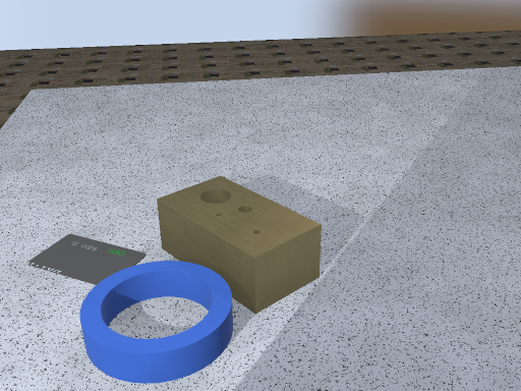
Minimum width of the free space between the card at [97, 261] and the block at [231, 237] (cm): 1.6
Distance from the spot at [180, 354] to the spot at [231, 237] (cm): 9.9
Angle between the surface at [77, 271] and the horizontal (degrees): 0
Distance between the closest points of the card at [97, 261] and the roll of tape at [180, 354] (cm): 1.9
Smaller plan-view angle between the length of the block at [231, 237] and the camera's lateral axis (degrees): 48
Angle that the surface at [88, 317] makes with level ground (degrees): 0
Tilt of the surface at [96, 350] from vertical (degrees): 0
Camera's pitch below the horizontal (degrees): 26
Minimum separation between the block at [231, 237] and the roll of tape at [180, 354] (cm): 0.9
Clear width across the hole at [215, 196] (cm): 2.6
